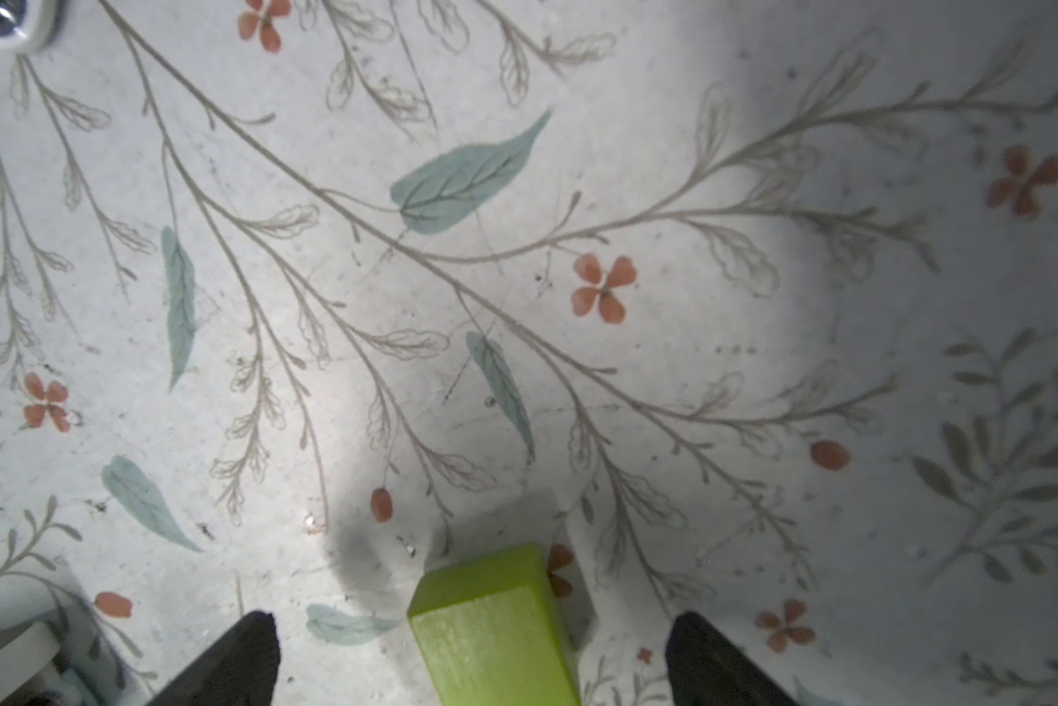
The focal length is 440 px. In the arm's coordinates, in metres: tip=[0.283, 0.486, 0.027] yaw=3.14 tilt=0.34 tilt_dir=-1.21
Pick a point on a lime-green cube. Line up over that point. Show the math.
Lime-green cube: at (492, 641)
Going straight down, the gripper lands at: (469, 637)
Gap right in the image: about 0.005 m
Gap up in the image: about 0.000 m
Image right, in the arm's axes = (cos(yaw), sin(yaw)) = (cos(3.14), sin(3.14)) = (-1.000, 0.002)
Image up, in the arm's axes = (-sin(yaw), cos(yaw)) = (-0.002, -1.000)
Move = gap right * image right + gap up * image up = 0.005 * (-1.000, 0.002) + 0.000 * (-0.002, -1.000) = (-0.005, 0.000) m
Target = tip + move = (0.283, 0.486) + (-0.005, 0.000) = (0.278, 0.486) m
Distance to move = sqrt((-0.005)^2 + 0.000^2) = 0.005 m
Lined up to begin with (within 0.02 m)? 0.005 < 0.02, so yes
